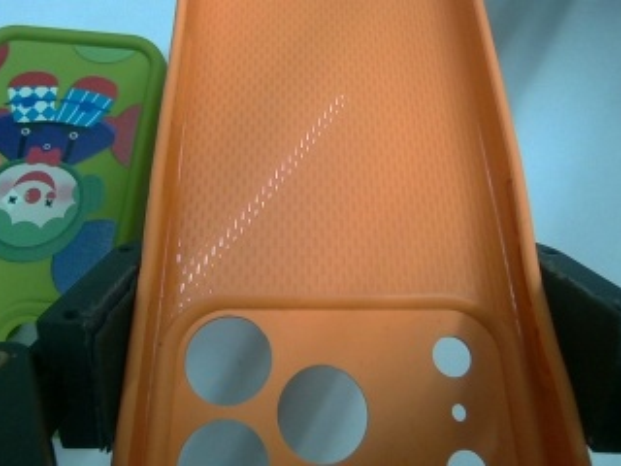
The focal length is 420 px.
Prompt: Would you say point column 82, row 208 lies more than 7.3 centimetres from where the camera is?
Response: Yes

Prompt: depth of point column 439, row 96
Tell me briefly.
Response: I'd estimate 10.0 centimetres.

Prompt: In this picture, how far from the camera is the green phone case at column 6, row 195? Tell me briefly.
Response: Estimated at 14.7 centimetres.

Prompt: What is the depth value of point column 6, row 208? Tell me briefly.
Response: The depth is 14.5 centimetres.

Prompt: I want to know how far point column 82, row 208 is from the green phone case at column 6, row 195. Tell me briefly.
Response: 2.8 centimetres or so.

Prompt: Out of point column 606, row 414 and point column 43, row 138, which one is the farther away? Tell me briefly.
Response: Point column 43, row 138, I'd say.

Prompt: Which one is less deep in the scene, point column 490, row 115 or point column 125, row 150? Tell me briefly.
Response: Point column 490, row 115.

